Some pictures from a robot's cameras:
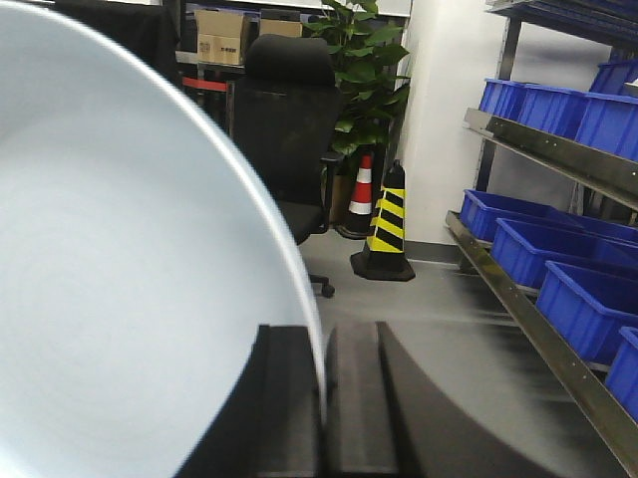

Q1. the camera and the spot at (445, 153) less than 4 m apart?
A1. yes

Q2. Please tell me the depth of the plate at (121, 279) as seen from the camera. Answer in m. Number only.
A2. 0.15

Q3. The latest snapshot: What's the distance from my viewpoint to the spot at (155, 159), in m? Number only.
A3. 0.13

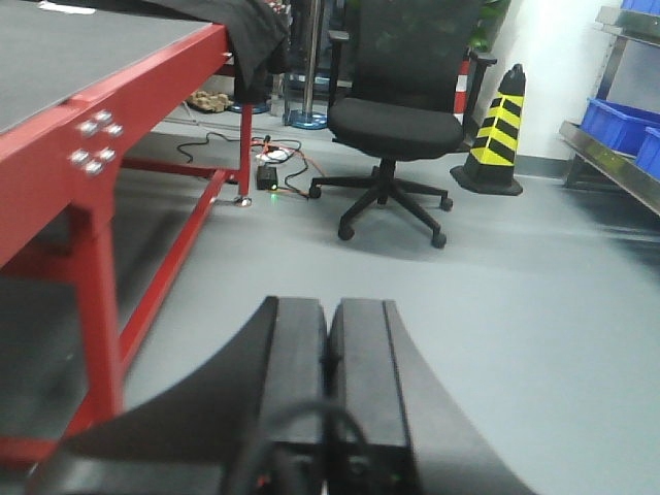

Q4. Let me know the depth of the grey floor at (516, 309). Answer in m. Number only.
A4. 1.71

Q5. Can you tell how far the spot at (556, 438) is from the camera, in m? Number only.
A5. 1.21

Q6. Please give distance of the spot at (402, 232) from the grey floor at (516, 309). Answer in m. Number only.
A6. 0.62

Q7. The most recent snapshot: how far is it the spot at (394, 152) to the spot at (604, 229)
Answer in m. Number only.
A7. 1.25

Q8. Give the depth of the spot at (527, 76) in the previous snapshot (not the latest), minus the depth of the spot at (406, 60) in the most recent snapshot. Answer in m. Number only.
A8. 0.47

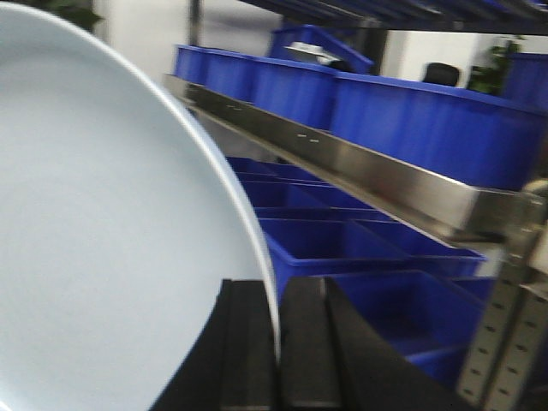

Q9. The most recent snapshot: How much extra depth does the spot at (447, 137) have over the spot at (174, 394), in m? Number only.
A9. 0.70

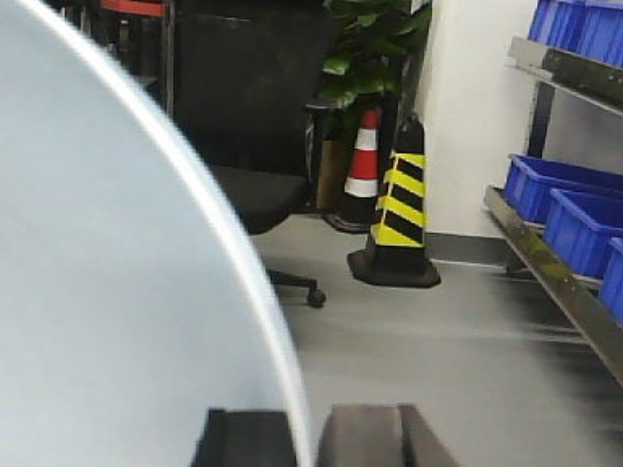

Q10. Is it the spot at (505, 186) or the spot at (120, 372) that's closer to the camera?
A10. spot at (120, 372)

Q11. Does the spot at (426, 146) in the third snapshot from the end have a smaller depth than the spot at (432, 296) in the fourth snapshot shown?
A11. yes

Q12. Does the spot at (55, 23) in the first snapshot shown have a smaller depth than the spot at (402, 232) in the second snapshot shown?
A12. yes

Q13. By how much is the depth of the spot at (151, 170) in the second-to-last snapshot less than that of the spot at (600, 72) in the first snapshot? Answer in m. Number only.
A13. 2.19

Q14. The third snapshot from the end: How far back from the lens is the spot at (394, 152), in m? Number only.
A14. 1.84

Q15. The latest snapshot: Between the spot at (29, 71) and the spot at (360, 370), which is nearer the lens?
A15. spot at (29, 71)

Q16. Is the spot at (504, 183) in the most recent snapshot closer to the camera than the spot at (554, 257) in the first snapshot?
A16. no

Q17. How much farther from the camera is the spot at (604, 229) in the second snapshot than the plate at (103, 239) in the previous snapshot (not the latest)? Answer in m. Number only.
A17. 2.27

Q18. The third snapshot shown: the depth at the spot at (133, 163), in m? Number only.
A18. 0.14

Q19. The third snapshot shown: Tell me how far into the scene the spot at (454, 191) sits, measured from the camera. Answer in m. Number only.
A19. 0.73

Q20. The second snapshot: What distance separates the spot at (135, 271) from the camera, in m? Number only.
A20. 1.66

